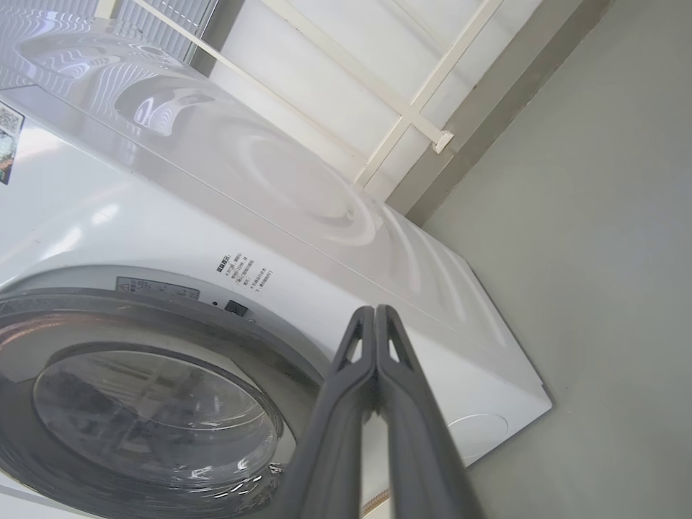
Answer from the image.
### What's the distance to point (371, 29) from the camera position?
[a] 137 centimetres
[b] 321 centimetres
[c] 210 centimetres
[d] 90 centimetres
d

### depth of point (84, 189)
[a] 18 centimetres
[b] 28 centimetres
b

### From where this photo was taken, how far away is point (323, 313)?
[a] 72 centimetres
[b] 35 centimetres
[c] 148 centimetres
b

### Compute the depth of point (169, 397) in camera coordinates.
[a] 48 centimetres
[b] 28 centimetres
a

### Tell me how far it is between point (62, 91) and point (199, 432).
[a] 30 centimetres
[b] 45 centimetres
b

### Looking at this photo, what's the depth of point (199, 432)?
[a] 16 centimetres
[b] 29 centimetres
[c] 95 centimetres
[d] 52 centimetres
d

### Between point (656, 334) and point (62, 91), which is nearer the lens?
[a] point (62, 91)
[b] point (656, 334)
a

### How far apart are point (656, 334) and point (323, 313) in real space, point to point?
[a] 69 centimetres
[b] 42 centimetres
b

